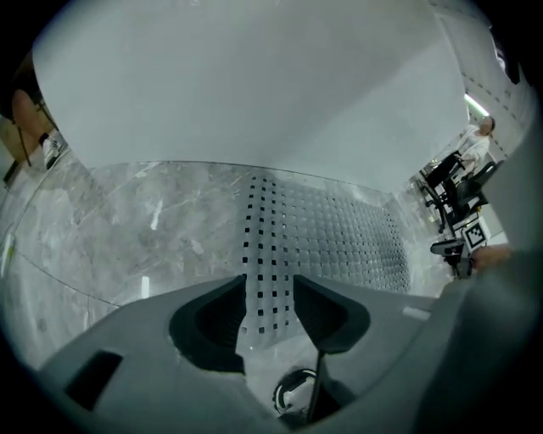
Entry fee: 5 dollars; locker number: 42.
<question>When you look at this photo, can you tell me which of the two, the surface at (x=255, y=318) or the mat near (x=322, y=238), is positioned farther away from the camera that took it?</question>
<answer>The mat near (x=322, y=238).</answer>
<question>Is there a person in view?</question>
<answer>Yes, there is.</answer>
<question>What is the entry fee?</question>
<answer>The entry fee is 5 dollars.</answer>
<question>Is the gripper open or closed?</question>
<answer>It's open.</answer>
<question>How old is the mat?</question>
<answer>The photo can't show how old the mat is.</answer>
